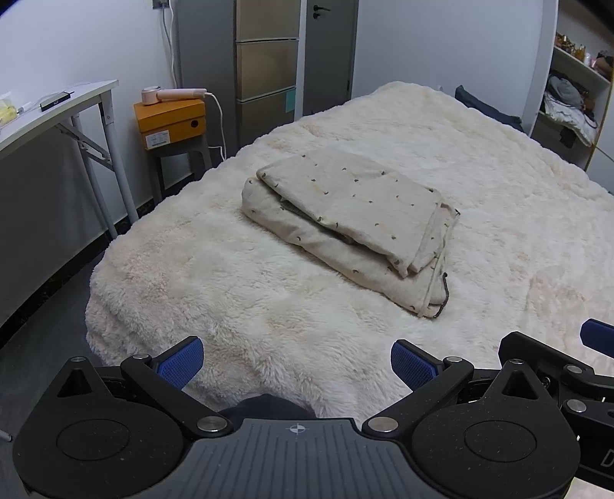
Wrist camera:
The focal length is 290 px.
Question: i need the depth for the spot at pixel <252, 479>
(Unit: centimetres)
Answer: 4.7 centimetres

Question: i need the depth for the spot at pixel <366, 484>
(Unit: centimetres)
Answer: 4.6 centimetres

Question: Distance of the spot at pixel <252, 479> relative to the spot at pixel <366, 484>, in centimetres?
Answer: 2.3 centimetres

